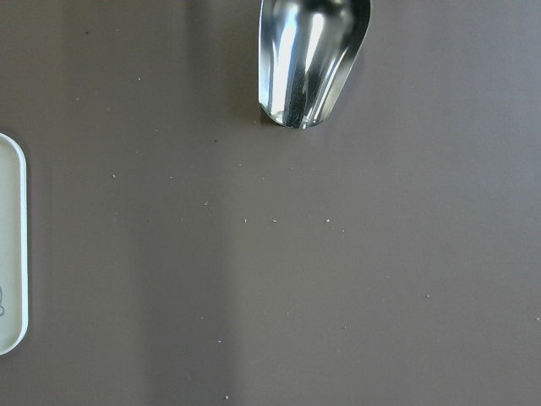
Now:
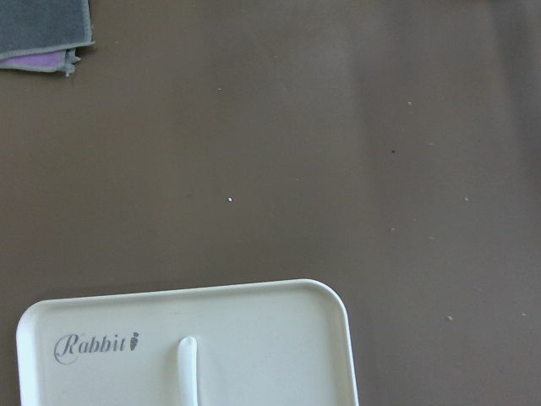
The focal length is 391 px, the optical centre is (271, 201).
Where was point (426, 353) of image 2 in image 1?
[92, 204]
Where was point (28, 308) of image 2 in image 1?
out of view
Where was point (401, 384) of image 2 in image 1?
[70, 228]
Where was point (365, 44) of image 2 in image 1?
out of view
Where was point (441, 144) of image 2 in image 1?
[126, 31]
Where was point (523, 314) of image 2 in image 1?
[171, 177]
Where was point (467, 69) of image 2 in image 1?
out of view
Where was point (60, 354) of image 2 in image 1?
out of view
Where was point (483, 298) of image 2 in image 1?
[142, 162]
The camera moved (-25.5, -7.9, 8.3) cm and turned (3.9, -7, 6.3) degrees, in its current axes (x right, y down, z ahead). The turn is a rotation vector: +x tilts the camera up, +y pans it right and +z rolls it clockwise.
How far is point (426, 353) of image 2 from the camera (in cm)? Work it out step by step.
Same point in image 1: (92, 204)
Lens distortion: small
Without the rotation = (92, 204) rotated by (-3.9, 7, -6.3) degrees = (149, 246)
Disparity in x = 149 - 426 = -277 px
Pixels from centre = 149 - 271 = -122 px
Depth = (focal length * move right - pixels from centre * move ahead) / disparity = (391 * (-25.5) - (-122) * 8.3) / (-277) = (-9970.5 - (-1012.6)) / (-277) = -8957.9 / (-277) = 32.3 cm
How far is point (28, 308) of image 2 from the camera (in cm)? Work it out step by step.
Same point in image 1: out of view, so can't triangulate
Depth by eye ≈ 38.0 cm
